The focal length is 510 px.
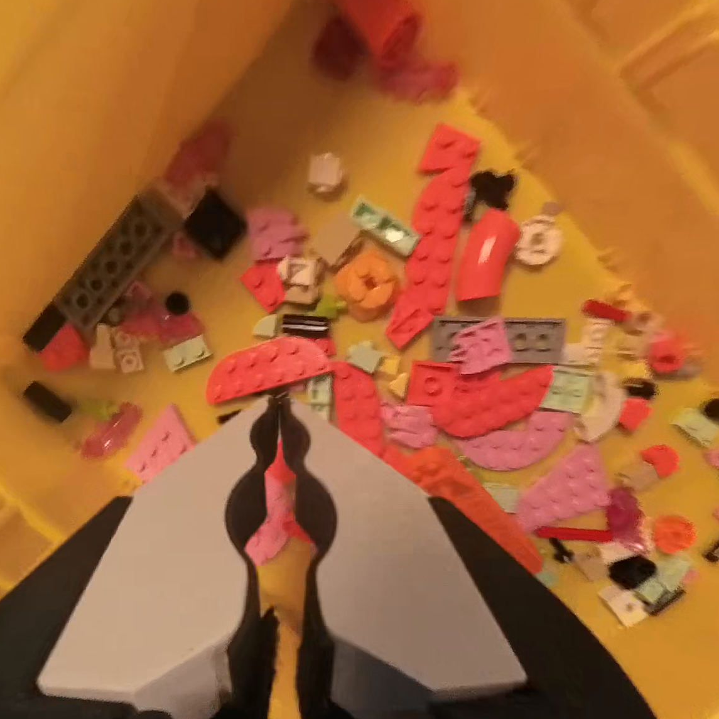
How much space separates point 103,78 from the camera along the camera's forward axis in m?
0.125

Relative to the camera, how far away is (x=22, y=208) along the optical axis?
0.128m

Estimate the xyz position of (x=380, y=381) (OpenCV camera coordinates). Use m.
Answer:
(0.005, 0.011, 0.195)

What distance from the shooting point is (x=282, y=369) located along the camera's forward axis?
0.183 m

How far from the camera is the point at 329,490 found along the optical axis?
3.77 inches

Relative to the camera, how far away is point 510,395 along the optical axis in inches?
7.69

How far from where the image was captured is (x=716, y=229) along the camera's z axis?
163 mm

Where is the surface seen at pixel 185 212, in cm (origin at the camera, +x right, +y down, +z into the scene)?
(-6.2, -4.8, 17.8)

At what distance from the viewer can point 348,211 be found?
0.621 feet

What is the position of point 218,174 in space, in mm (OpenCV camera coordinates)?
(-51, -60, 181)

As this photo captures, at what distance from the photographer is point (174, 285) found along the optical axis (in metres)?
0.181

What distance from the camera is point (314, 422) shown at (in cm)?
11.8
